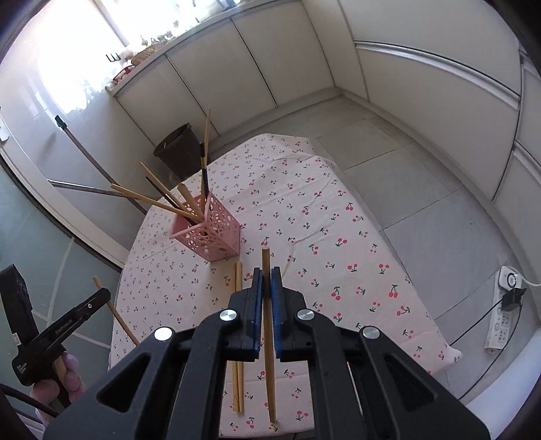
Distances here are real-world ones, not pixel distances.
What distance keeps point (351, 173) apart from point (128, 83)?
1273 millimetres

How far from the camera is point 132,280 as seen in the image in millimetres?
452

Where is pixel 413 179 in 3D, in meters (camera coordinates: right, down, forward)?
(0.499, -0.151, 0.573)

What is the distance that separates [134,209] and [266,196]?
74.1 centimetres

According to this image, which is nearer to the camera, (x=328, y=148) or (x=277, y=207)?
(x=277, y=207)

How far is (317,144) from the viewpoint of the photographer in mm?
882

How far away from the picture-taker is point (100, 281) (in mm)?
452

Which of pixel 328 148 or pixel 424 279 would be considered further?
pixel 328 148

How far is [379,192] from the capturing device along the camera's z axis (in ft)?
1.990

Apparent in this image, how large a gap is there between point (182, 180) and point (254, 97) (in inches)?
25.30

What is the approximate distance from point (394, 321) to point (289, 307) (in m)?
0.201

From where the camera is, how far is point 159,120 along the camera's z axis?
1.029 metres

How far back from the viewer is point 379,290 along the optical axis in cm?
22.4

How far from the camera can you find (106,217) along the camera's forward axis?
0.645 m

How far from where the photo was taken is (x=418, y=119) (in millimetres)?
527

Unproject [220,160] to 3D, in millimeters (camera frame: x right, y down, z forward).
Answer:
(-137, -185, 585)

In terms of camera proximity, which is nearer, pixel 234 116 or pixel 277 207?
pixel 277 207
